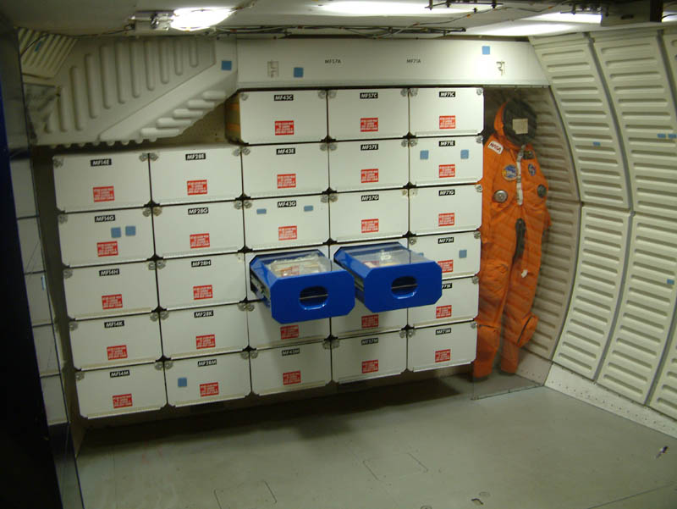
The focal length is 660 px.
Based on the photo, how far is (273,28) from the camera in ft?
15.3

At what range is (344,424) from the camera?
5695 millimetres

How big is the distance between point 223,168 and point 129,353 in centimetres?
162

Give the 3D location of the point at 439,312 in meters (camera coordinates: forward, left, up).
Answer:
(5.86, -0.89, -0.51)

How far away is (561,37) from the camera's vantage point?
540 cm

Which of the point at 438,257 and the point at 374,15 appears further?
the point at 438,257

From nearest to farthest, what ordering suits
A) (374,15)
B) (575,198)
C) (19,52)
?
(19,52) → (374,15) → (575,198)

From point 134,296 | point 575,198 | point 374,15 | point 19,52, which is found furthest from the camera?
point 575,198

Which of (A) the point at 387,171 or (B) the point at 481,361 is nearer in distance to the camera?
(A) the point at 387,171

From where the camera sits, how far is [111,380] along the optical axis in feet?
16.9

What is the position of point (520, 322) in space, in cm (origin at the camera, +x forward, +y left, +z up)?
(653, -179, -67)

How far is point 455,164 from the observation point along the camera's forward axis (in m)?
5.62

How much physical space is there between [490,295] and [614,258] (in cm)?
115

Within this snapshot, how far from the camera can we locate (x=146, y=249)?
5.04 metres

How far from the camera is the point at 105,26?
414cm

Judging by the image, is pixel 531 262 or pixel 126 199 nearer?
pixel 126 199

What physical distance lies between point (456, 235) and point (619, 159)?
4.84 ft

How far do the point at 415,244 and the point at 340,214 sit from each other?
2.38ft

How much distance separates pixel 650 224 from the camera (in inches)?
214

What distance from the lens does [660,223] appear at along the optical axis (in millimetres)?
5355

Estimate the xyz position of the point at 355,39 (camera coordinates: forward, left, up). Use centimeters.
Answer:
(520, -14, 169)

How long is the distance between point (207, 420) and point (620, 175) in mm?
4133

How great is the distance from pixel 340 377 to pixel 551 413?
190 cm
